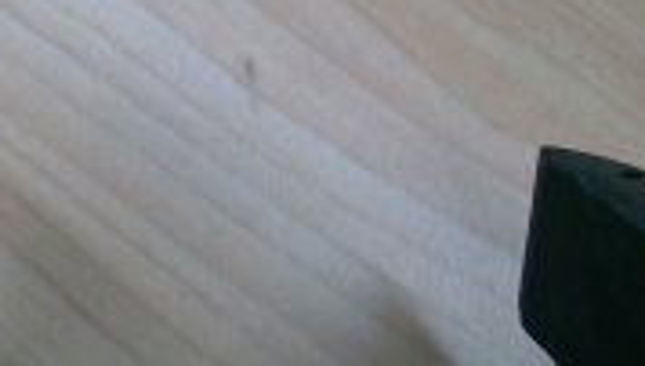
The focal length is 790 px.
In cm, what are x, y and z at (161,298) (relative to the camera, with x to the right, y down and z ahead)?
(-2.4, 1.7, 11.4)

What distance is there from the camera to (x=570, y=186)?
0.093 metres

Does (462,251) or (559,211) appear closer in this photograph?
(559,211)

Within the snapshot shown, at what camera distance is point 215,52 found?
0.130 metres

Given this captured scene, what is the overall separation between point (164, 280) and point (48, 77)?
0.124ft

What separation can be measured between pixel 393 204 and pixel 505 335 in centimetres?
2.5

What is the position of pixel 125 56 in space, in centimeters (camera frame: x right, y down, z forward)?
(-3.3, -2.1, 12.6)

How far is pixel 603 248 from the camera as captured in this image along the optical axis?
8.8 centimetres

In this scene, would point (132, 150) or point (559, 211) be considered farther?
point (132, 150)

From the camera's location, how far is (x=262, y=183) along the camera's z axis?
12.4 cm

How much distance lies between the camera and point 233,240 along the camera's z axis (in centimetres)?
12.0

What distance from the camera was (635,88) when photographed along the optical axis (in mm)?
150

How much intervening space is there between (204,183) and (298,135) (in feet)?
0.058

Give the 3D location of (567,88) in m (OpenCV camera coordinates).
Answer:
(0.042, -0.017, 0.146)

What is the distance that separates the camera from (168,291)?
114 mm

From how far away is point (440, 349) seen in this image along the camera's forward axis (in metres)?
0.123

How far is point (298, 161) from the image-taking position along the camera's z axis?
12.7 cm

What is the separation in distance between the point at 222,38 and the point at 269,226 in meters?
0.034

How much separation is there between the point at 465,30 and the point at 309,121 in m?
0.035
